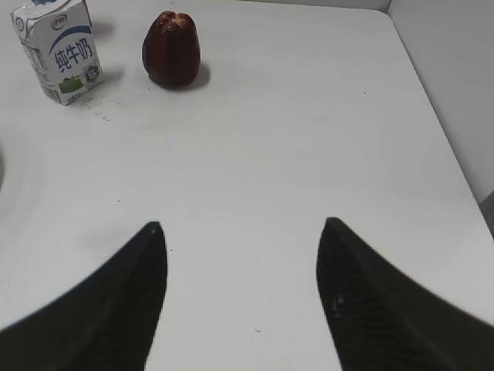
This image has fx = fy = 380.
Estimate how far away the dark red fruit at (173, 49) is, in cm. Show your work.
Physical size ≈ 7.0 cm
Opposite edges: (143, 49), (199, 49)
Apparent size = 199 - 143 = 56 px
Depth = focal length × physical size / apparent size = 380 × 7.0 / 56 = 47.5 cm
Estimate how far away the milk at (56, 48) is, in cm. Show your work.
Physical size ≈ 7.6 cm
Opposite edges: (30, 60), (92, 34)
Apparent size = √((92 - 30)² + (60 - 34)²) = 67 px
Depth = focal length × physical size / apparent size = 380 × 7.6 / 67 = 43.1 cm
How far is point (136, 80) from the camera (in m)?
0.52
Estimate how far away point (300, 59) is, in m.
0.56
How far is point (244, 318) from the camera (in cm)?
31.9
